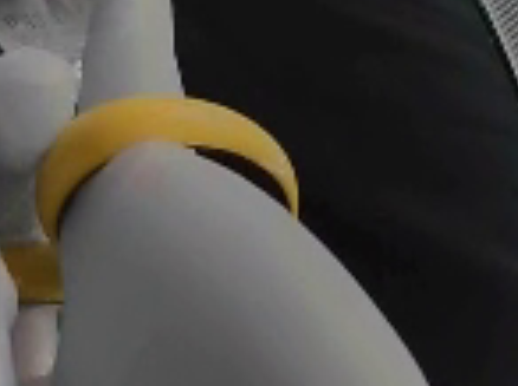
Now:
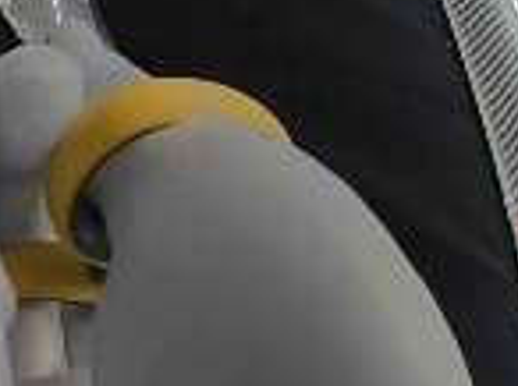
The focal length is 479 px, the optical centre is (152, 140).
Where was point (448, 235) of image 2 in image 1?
[513, 266]
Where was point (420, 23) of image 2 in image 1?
[473, 53]
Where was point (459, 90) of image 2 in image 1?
[516, 116]
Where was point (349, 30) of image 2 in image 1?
[402, 69]
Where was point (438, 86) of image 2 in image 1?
[494, 115]
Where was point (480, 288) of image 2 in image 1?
out of view
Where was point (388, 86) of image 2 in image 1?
[444, 122]
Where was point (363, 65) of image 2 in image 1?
[418, 103]
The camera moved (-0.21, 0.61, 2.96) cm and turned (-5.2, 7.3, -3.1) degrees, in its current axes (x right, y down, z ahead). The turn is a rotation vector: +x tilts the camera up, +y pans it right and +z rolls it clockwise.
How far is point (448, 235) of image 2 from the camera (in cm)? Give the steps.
In image 1: (513, 266)
Lens distortion: too large to triangulate
Depth ≈ 102.8 cm
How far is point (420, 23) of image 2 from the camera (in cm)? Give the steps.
In image 1: (473, 53)
Lens distortion: too large to triangulate
Depth ≈ 134.0 cm
